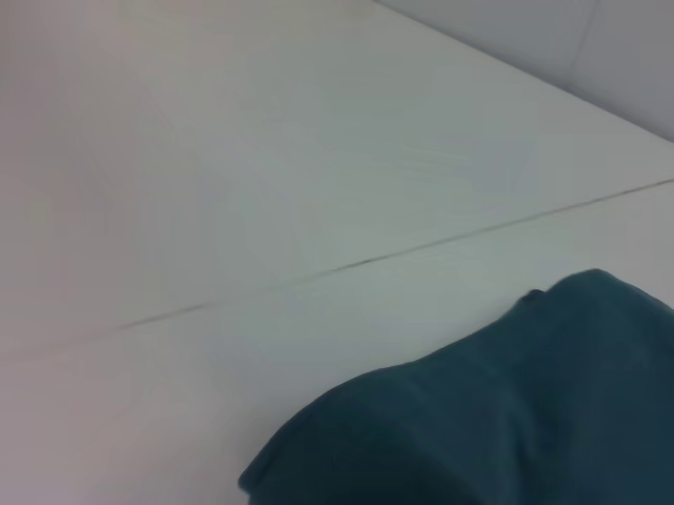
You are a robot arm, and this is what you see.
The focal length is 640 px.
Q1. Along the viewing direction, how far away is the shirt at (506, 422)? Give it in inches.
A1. 11.3 inches.

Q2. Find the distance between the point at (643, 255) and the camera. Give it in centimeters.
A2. 46.0 centimeters.

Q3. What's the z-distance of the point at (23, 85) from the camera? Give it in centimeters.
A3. 51.5 centimeters.

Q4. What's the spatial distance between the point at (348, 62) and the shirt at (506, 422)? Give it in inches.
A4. 20.8 inches.

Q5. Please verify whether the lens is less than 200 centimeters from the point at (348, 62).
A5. Yes.

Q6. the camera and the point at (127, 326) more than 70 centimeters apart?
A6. No.

